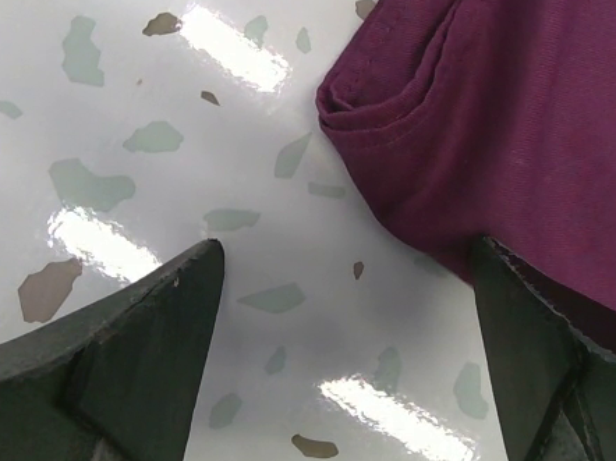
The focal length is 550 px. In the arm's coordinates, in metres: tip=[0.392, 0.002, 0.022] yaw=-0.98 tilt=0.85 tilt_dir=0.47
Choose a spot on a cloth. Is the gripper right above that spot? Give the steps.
Cloth: pixel (574, 81)
Going straight down, the gripper lands at: (345, 243)
Offset right in the picture ~ 0.065 m
Offset up in the picture ~ 0.048 m
Picture right, in the arm's axes = (cos(yaw), sin(yaw)) = (cos(-0.98), sin(-0.98)) = (0.557, -0.830)
Picture up, in the arm's axes = (-sin(yaw), cos(yaw)) = (0.830, 0.557)
Move = offset right * picture right + offset up * picture up = 0.065 * (0.557, -0.830) + 0.048 * (0.830, 0.557) = (0.076, -0.027) m
Goal = tip + move = (0.392, 0.002) + (0.076, -0.027) = (0.468, -0.025) m
Distance to move = sqrt(0.076**2 + (-0.027)**2) = 0.081 m
Lined up (within 0.02 m)? 0.081 >= 0.02, so no
